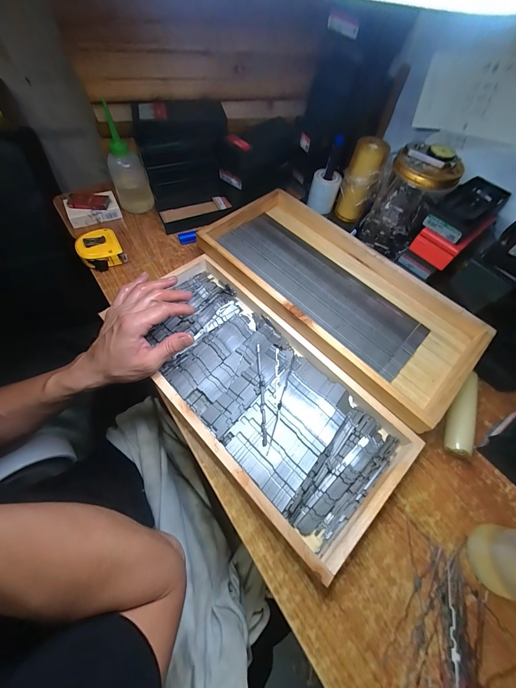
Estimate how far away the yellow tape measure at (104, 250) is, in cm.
46.7
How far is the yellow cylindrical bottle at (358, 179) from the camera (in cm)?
50.6
